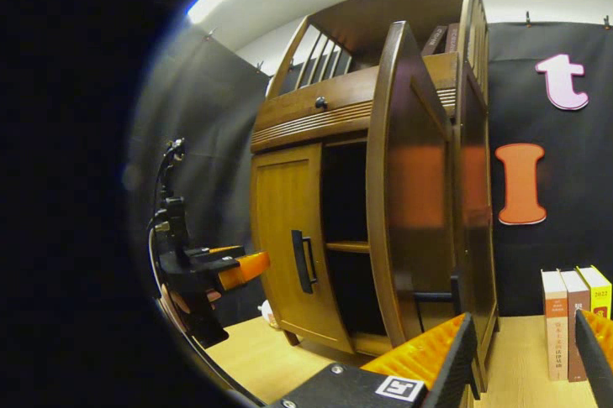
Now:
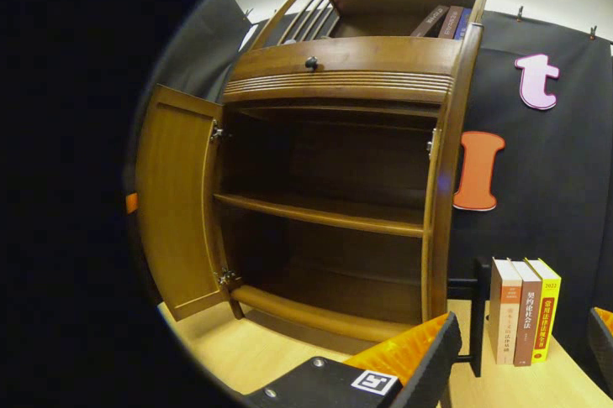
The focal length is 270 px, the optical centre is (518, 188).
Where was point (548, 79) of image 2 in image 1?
[574, 77]
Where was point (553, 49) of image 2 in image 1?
[572, 47]
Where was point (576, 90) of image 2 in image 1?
[606, 83]
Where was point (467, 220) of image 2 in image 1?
[518, 235]
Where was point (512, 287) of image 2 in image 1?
[557, 299]
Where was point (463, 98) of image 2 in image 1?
[378, 96]
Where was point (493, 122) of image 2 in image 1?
[527, 132]
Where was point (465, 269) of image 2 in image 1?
[525, 285]
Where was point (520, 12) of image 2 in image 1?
[527, 17]
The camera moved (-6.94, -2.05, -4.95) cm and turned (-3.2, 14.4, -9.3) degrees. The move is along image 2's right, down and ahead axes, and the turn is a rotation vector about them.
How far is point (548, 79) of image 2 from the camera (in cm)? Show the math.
In image 1: (574, 77)
Lens distortion: too large to triangulate
Depth by eye ≈ 110.5 cm
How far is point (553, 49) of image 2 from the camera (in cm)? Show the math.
In image 1: (572, 47)
Lens distortion: too large to triangulate
Depth by eye ≈ 111.6 cm
